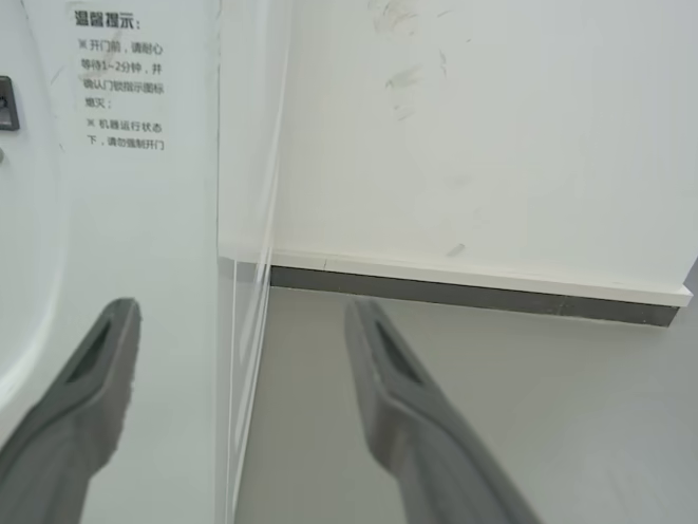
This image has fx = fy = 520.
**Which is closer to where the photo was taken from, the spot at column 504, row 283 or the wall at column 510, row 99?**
Between the wall at column 510, row 99 and the spot at column 504, row 283, the nearer to the camera turns out to be the wall at column 510, row 99.

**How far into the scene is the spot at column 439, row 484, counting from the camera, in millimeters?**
The distance from the camera to the spot at column 439, row 484 is 75 mm.

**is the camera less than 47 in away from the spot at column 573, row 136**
yes

